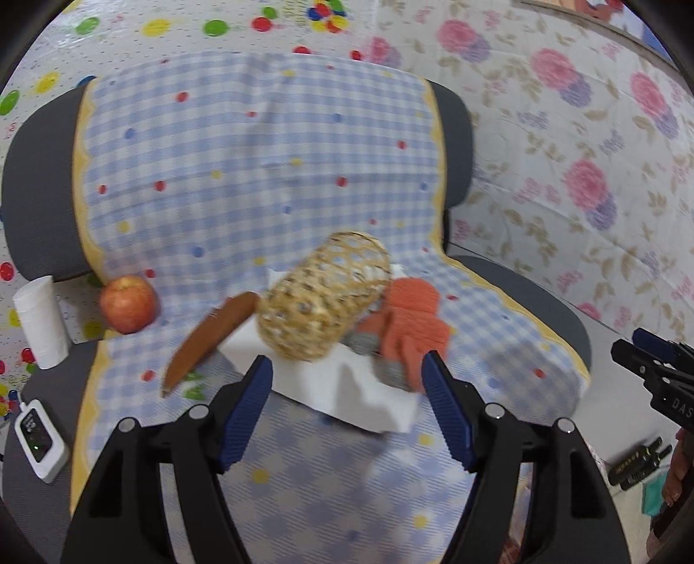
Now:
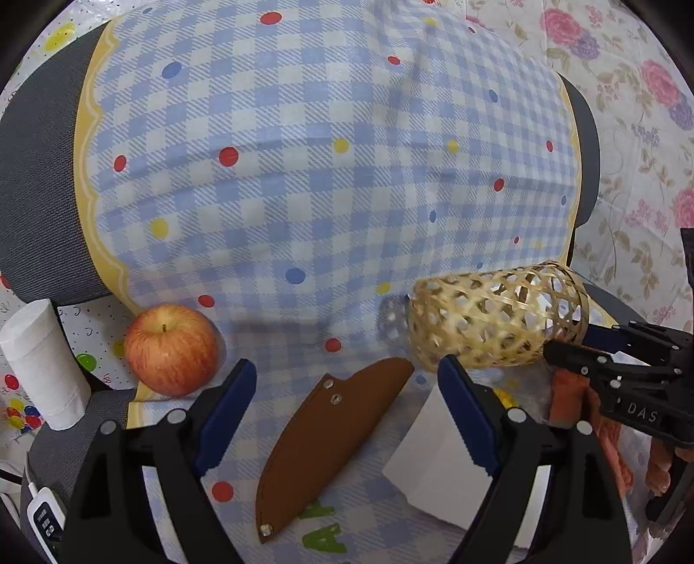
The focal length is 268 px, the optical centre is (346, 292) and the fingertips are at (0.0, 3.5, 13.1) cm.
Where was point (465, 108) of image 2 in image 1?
[308, 133]
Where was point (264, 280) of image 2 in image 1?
[182, 256]
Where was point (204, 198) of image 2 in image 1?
[148, 209]
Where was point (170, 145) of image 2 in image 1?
[130, 180]
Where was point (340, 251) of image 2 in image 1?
[224, 235]
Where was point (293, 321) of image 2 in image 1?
[201, 283]
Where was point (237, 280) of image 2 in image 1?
[167, 257]
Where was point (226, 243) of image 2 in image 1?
[159, 234]
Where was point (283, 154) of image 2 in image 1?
[186, 183]
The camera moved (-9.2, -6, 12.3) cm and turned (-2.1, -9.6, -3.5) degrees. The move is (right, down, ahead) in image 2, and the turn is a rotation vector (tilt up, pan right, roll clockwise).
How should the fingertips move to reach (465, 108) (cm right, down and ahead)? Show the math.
Same point in image 1: (308, 133)
Lens distortion: too large to triangulate
Depth by eye ≈ 18.0 cm
Right of the camera ≈ 10.7 cm
Down from the camera ≈ -16.6 cm
From the fingertips = (right, down, depth) - fingertips = (10.7, -16.6, 18.0) - (0.0, 3.5, 13.1) = (10.7, -20.1, 4.9) cm
Would closing now pinch that exact spot? no
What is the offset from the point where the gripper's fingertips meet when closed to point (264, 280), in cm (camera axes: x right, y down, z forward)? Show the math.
Same point in image 1: (182, 256)
Lens distortion: too large to triangulate
Depth by eye ≈ 19.9 cm
Right of the camera ≈ -6.3 cm
Down from the camera ≈ -1.0 cm
From the fingertips = (right, down, depth) - fingertips = (-6.3, -1.0, 19.9) - (0.0, 3.5, 13.1) = (-6.3, -4.5, 6.8) cm
Would closing now pinch that exact spot? no
